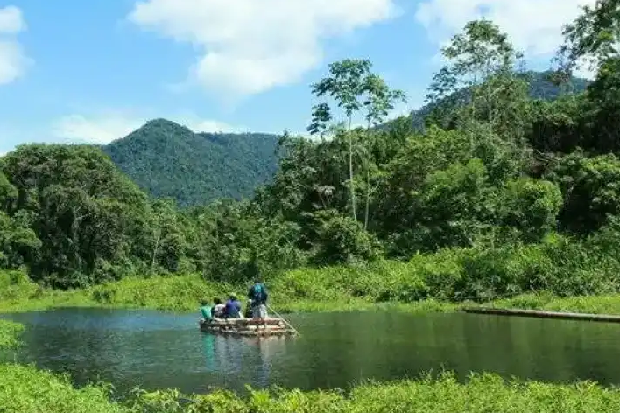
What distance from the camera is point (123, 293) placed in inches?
1628

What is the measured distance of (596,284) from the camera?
25840 mm

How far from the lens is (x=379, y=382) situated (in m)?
12.7

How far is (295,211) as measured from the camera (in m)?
43.2

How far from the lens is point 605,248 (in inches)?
1091

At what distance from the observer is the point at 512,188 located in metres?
34.7

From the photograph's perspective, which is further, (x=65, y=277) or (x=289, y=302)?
(x=65, y=277)

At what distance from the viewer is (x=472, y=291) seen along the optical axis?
28.5m

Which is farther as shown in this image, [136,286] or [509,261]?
[136,286]

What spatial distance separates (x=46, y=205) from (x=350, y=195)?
22.4 meters

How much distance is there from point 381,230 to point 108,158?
2225cm

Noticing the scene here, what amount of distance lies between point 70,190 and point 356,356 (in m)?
37.4

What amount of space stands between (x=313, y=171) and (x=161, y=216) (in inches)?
752

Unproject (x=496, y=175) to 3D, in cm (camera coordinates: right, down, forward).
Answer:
(935, -156, 3614)

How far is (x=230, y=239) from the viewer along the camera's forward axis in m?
40.7

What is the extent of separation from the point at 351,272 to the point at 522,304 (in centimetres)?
1062

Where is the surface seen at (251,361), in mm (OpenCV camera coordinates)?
(-1339, 3582, 16790)

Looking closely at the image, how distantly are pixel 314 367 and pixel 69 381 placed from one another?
5031 mm

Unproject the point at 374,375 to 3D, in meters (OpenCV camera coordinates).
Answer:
(1.25, 3.29, 14.06)

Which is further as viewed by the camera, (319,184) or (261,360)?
(319,184)

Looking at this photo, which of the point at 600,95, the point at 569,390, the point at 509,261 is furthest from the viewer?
the point at 600,95

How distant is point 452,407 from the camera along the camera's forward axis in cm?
910

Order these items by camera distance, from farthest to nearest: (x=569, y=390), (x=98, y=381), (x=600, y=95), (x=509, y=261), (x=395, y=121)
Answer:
1. (x=395, y=121)
2. (x=600, y=95)
3. (x=509, y=261)
4. (x=98, y=381)
5. (x=569, y=390)
